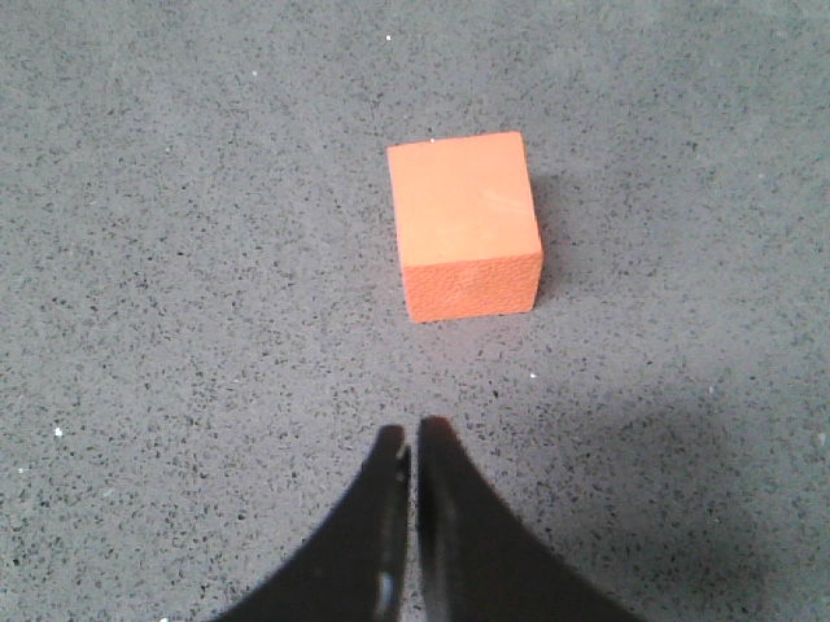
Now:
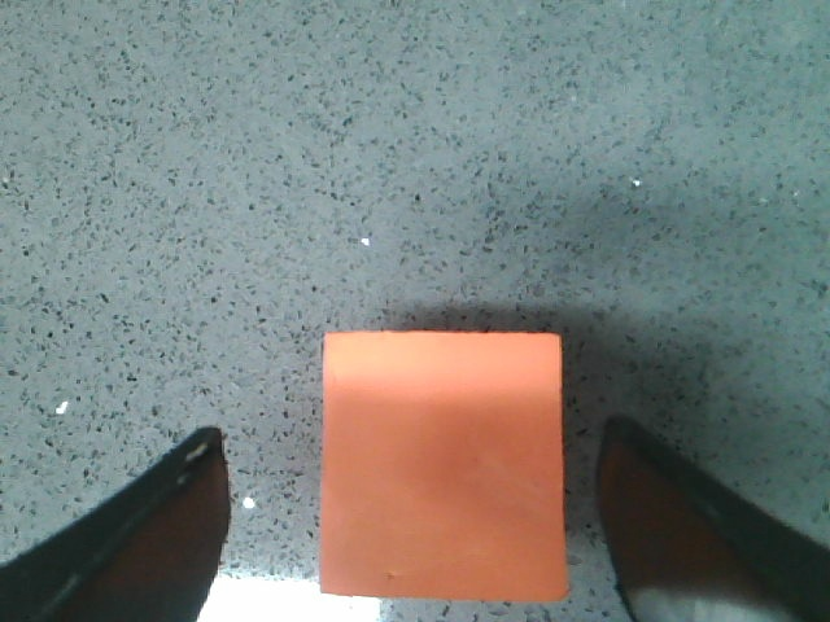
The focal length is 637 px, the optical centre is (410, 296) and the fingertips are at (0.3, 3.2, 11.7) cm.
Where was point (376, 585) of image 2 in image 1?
[434, 259]
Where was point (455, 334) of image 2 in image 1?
[462, 138]
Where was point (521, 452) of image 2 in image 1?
[506, 187]
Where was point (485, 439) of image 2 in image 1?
[484, 184]
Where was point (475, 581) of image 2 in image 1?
[489, 249]
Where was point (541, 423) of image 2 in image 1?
[515, 171]
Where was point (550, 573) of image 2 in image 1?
[530, 239]
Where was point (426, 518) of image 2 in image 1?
[457, 224]
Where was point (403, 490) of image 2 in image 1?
[442, 213]
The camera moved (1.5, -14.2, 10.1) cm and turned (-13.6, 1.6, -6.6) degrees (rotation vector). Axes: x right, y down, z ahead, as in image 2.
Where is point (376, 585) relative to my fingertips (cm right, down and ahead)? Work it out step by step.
Match in image 1: (434, 259)
Lens distortion: small
Corrected for the turn = (434, 259) rotated by (13.6, -1.6, 6.6) degrees = (430, 105)
Shift in y = 105 - 585 = -480 px
Pixels from centre = 105 - 296 = -191 px
Depth = (focal length · move down - pixels from centre · move ahead) / shift = (637 · (-14.2) - (-191) · 10.1) / (-480) = (-9045.4 - (-1929.1)) / (-480) = -7116.3 / (-480) = 14.8 cm
Right of the camera = (x - centre x) · depth / focal length = (376 - 410) · 14.8 / 637 = -0.8 cm
Down from the camera = (y - centre y) · depth / focal length = (585 - 296) · 14.8 / 637 = 6.7 cm
Offset = (right, down, depth) - fingertips = (-0.8, 6.7, 14.8) - (0.3, 3.2, 11.7) = (-1.1, 3.5, 3.1) cm
Would closing now pinch that exact spot? no
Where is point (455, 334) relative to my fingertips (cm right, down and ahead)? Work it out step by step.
Match in image 1: (462, 138)
Lens distortion: small
Corrected for the turn = (462, 138) rotated by (13.6, -1.6, 6.6) degrees = (477, -28)
Shift in y = -28 - 334 = -362 px
Pixels from centre = -28 - 296 = -324 px
Depth = (focal length · move down - pixels from centre · move ahead) / shift = (637 · (-14.2) - (-324) · 10.1) / (-362) = (-9045.4 - (-3272.4)) / (-362) = -5773 / (-362) = 15.9 cm
Right of the camera = (x - centre x) · depth / focal length = (455 - 410) · 15.9 / 637 = 1.1 cm
Down from the camera = (y - centre y) · depth / focal length = (334 - 296) · 15.9 / 637 = 0.9 cm
Offset = (right, down, depth) - fingertips = (1.1, 0.9, 15.9) - (0.3, 3.2, 11.7) = (0.8, -2.3, 4.2) cm
Would closing now pinch that exact spot? no
